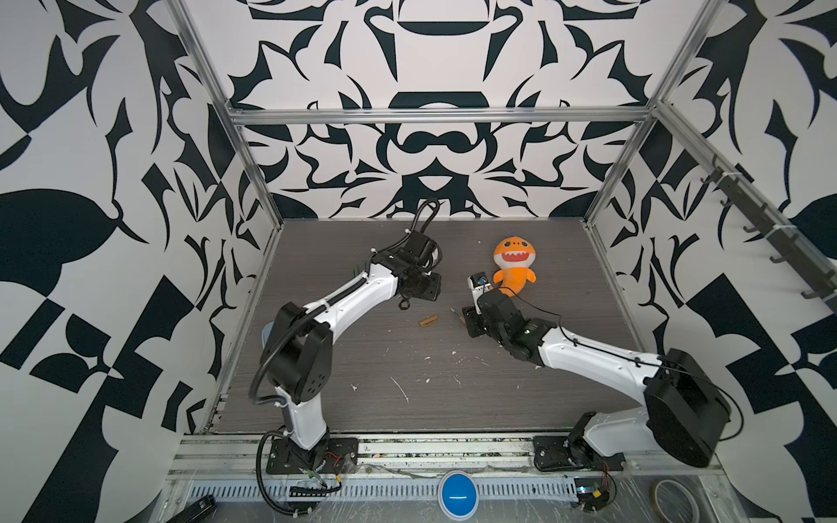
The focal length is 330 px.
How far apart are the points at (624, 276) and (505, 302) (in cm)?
67.8
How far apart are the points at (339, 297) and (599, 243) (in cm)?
108.3
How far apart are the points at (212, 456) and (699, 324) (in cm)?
117.8
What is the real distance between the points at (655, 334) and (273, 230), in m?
1.334
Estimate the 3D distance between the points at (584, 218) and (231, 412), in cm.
131.9
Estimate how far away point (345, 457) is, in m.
0.740
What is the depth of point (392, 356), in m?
0.909
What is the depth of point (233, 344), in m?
0.976
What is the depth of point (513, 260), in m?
1.019
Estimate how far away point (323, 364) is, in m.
0.501
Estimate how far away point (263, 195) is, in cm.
118.1
